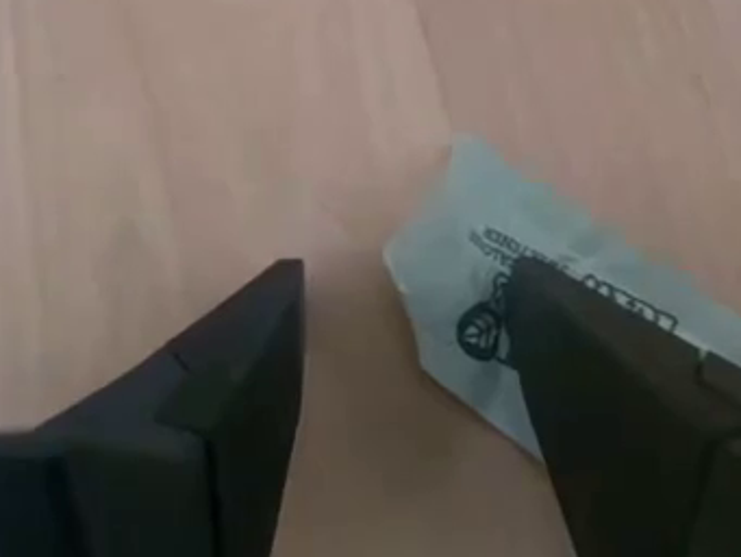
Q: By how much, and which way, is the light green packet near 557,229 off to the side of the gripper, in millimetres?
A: right by 19 mm
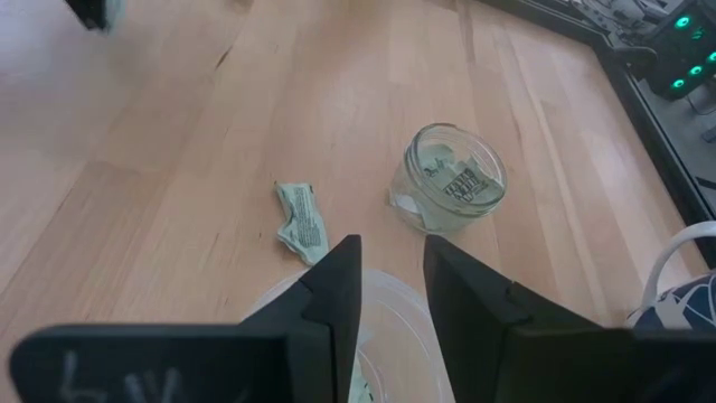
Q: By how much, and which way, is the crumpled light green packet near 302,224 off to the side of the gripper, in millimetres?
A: left by 47 mm
